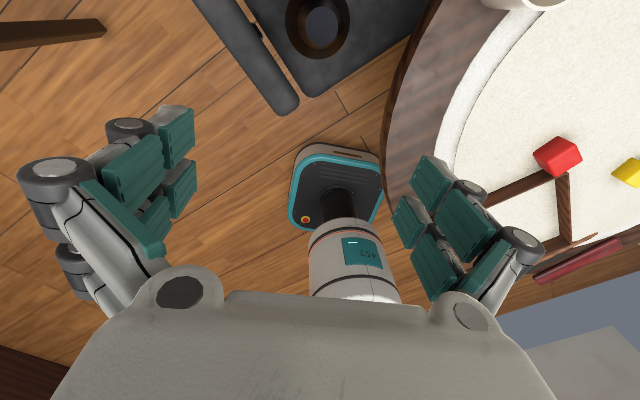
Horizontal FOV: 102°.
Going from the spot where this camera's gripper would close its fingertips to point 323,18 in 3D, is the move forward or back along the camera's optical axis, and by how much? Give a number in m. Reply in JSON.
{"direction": "forward", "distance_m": 0.135}

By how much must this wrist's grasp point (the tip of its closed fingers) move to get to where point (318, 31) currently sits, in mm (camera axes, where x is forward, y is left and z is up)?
(141, -5, 171)

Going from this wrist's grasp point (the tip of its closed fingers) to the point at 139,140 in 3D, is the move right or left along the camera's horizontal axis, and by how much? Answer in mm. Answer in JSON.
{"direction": "left", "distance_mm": 56}

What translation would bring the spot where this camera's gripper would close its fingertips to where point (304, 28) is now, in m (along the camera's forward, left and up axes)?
(0.167, 0.012, 0.192)

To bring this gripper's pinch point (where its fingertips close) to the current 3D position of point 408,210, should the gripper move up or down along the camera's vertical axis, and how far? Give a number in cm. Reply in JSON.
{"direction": "down", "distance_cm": 2.2}

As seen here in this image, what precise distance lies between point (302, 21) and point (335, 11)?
0.042 meters

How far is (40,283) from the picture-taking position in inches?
72.68

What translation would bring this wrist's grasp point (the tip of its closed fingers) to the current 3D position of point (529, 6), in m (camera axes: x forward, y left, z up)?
(0.154, -0.250, 0.209)

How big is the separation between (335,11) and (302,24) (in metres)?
0.043

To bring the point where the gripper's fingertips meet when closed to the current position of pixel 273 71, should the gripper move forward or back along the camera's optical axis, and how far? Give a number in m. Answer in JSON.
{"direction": "forward", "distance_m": 0.327}

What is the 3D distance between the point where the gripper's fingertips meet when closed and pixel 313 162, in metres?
1.034

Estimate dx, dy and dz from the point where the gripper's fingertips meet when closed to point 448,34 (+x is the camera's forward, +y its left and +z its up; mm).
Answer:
(249, -203, 237)

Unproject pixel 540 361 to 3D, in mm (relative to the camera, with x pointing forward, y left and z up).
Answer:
(2797, -2370, -1736)

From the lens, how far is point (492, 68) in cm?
42.4

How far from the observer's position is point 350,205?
3.834ft

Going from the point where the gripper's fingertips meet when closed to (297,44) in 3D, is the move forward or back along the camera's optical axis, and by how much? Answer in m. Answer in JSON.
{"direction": "forward", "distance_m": 0.219}

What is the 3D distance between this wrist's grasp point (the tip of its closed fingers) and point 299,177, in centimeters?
107.3

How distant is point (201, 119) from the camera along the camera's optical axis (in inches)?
48.36

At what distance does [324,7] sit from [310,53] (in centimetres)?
9.7

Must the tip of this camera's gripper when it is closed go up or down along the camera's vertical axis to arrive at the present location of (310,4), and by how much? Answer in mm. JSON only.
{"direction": "up", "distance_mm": 218}
